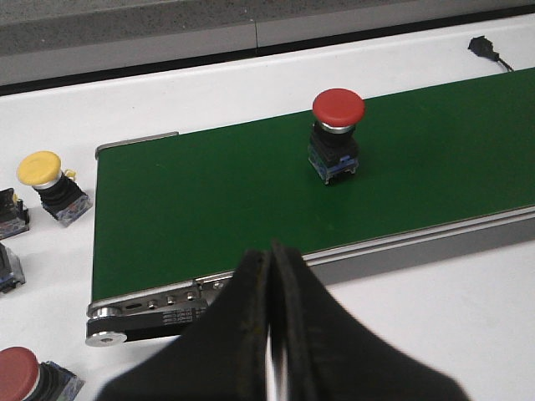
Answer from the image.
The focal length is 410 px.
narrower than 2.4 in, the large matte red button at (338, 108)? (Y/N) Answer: Y
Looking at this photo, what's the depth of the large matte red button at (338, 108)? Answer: approximately 11.7 in
